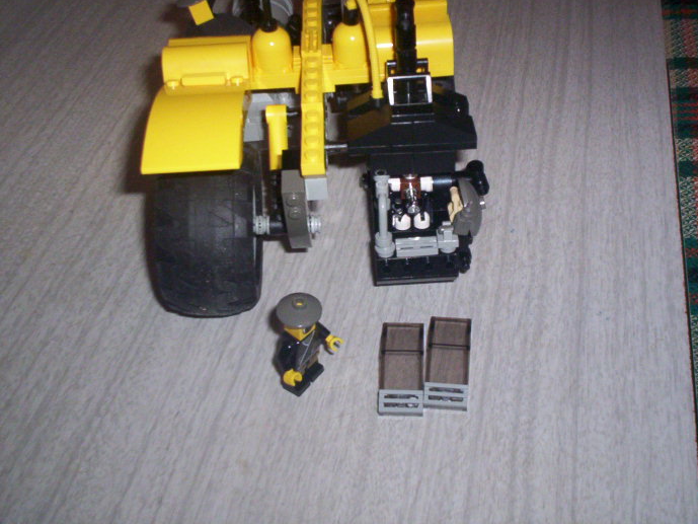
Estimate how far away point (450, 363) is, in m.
0.334
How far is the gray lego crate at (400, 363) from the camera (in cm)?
33.9
